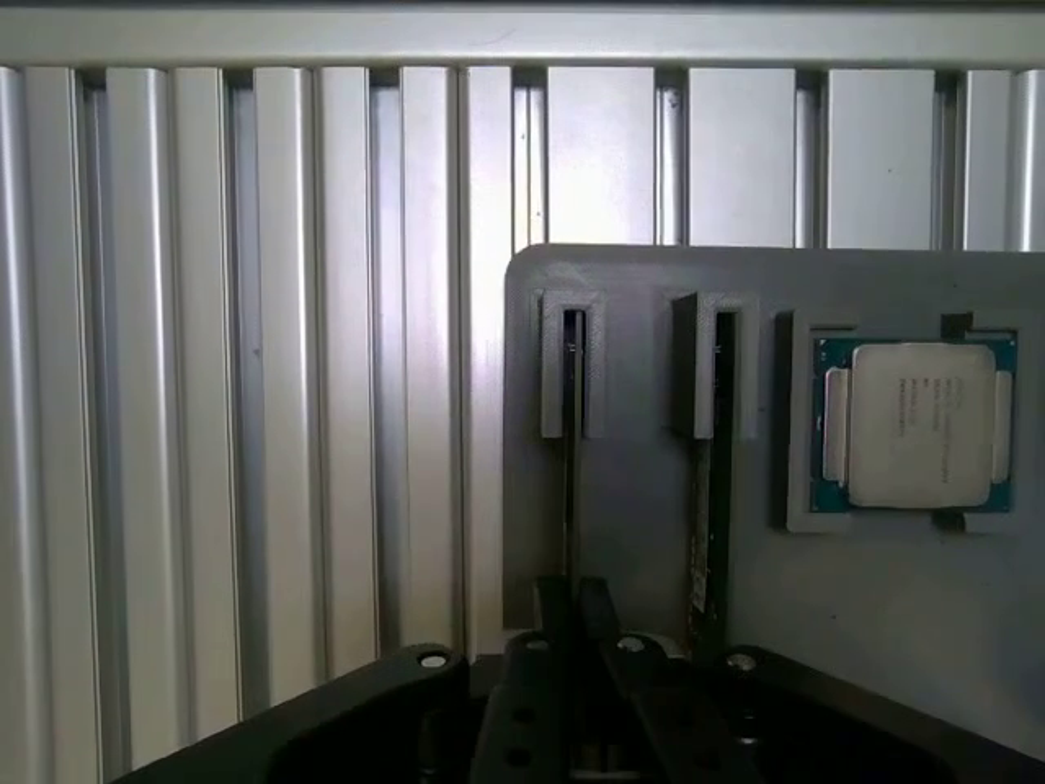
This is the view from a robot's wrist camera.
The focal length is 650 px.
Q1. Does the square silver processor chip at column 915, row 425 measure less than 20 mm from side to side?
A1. no

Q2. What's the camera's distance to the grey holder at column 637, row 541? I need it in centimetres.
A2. 17.4

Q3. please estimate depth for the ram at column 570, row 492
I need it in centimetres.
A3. 16.6

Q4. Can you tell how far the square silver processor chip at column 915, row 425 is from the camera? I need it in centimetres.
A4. 16.0

